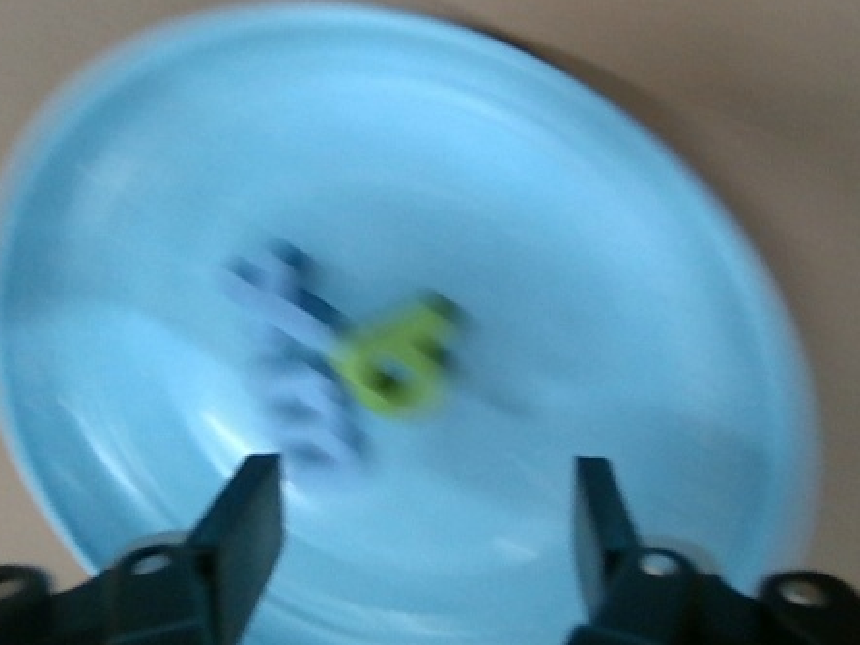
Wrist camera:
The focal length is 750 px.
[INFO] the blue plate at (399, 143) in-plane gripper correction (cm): left: 0.6 and up: 8.2
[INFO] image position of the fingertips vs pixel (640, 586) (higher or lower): higher
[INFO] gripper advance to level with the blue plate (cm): 1.1
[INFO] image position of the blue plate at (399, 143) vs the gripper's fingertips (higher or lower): higher
